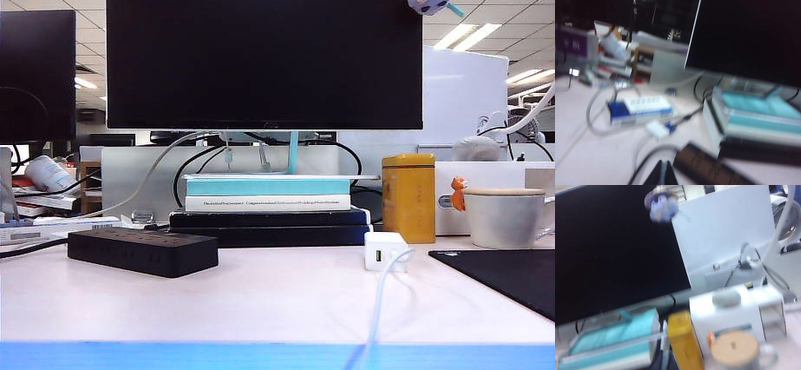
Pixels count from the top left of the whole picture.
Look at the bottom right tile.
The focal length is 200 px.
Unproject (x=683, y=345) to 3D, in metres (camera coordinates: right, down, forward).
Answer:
(0.013, 0.158, 0.466)

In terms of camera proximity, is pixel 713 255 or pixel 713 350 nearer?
pixel 713 350

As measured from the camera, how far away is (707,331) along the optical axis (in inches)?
20.07

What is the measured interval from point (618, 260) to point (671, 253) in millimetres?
137

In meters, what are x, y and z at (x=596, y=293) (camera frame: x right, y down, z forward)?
(-0.220, 0.042, 0.543)

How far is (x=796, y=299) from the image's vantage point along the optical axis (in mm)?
666

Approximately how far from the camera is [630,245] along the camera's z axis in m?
0.50

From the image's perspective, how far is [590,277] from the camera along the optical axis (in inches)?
20.87

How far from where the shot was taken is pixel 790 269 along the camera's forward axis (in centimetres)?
64.1

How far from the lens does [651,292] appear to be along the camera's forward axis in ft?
1.76

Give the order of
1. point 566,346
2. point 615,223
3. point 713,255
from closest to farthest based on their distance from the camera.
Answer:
point 615,223, point 713,255, point 566,346

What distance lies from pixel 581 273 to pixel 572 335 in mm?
437

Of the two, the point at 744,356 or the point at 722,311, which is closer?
the point at 744,356

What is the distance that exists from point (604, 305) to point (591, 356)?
14.1 cm

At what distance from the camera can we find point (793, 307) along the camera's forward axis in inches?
25.25

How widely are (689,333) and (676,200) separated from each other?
31.3 centimetres

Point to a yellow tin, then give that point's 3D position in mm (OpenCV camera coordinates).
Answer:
[683, 349], at (13, 168, 469)

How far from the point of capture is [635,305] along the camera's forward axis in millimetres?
550
